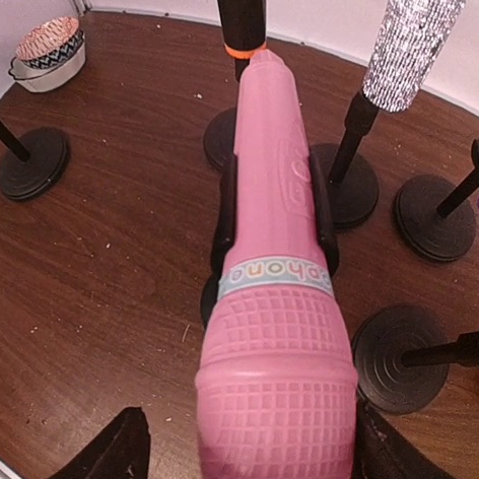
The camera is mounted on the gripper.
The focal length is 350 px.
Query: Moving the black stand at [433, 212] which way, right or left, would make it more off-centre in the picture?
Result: Right.
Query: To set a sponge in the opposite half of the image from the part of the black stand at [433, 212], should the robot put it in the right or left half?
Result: Left.
